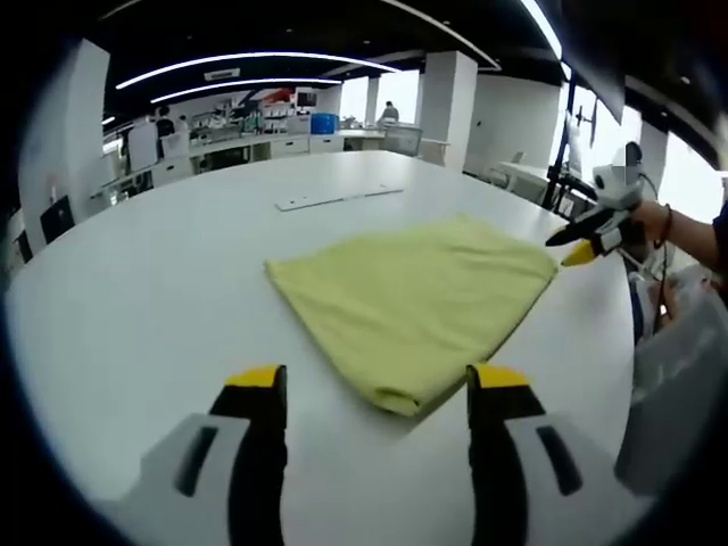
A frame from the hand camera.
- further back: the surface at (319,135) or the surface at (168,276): the surface at (319,135)
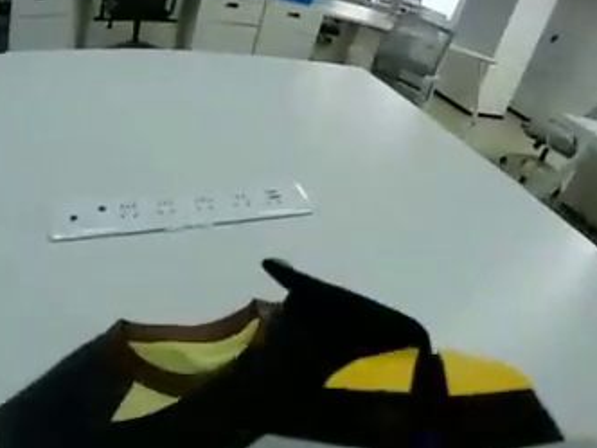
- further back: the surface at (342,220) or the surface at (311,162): the surface at (311,162)
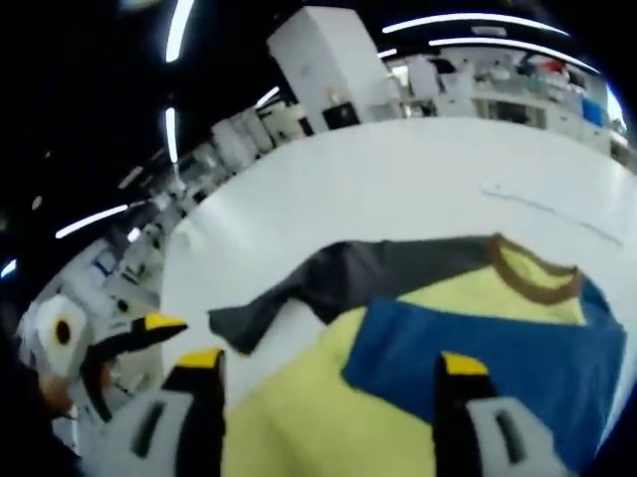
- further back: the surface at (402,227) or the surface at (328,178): the surface at (328,178)
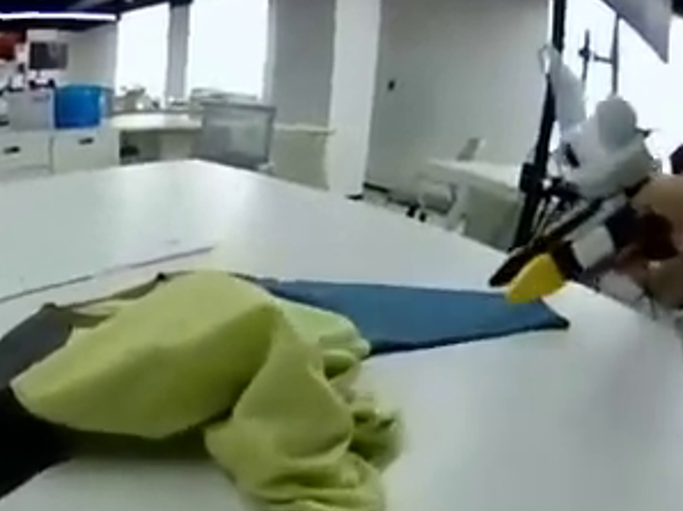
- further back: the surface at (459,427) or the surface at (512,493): the surface at (459,427)
